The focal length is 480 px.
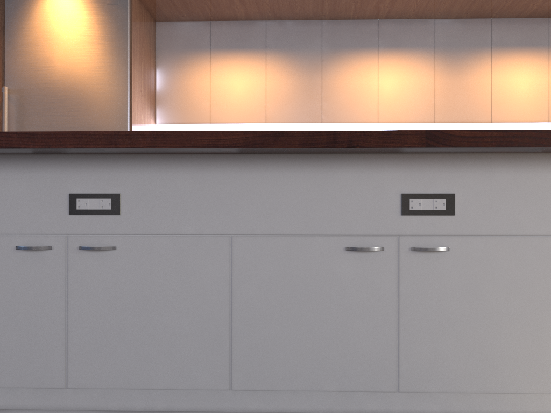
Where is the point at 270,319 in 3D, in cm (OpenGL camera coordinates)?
(-8, -32, -148)

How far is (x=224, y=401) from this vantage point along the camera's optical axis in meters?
1.48

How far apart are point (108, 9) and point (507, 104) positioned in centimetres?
332

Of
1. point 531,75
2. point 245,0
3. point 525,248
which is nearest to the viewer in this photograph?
point 525,248

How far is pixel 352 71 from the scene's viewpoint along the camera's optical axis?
413cm

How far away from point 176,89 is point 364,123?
1674 mm

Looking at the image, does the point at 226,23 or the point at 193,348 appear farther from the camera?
the point at 226,23

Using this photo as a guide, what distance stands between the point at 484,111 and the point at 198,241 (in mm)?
3393

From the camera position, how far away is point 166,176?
1.49 metres

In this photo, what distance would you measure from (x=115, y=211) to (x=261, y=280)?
0.50m

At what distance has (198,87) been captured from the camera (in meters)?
4.16

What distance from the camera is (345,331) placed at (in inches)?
57.9

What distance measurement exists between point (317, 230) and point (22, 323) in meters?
0.97

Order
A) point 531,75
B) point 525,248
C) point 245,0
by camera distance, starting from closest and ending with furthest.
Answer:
point 525,248 → point 245,0 → point 531,75

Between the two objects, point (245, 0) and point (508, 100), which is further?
point (508, 100)

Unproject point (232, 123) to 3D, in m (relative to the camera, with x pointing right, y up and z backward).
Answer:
(-0.56, 0.81, -4.17)

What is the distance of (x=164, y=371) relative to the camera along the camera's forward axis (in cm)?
148

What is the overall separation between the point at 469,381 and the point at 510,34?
11.8ft

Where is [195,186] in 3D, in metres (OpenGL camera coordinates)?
(-0.31, 0.10, -1.48)

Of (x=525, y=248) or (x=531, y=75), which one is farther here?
(x=531, y=75)

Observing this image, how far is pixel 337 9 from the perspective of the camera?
12.9 feet

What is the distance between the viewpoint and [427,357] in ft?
4.80

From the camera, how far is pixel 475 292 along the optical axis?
1461mm
